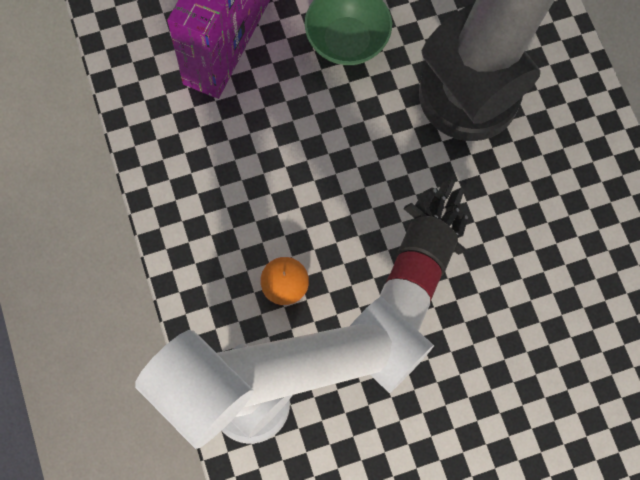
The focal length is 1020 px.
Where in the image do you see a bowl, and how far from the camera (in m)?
(348, 29), 1.398 m

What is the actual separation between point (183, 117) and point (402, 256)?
1.267ft

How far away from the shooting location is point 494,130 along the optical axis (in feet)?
4.37

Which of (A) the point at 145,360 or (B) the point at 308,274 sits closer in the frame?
(B) the point at 308,274

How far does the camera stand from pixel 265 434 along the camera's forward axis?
47.24 inches

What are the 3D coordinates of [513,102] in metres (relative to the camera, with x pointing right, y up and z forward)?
(0.250, 0.177, 1.312)

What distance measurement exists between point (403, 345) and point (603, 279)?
1.168 ft

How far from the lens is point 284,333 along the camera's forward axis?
1.27 m

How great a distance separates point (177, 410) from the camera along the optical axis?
882 mm

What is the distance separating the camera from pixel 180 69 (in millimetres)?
1329

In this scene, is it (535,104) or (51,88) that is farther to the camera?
(51,88)

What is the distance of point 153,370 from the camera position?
88.6 cm

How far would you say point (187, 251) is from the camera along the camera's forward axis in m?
1.30

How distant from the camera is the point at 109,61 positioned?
1.38 m

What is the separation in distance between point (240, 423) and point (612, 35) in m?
1.55

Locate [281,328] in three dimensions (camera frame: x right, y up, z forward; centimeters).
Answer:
(-4.8, -11.1, 127.3)

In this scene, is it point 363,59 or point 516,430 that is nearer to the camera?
point 516,430

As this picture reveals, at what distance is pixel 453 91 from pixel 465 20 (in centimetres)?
8.8
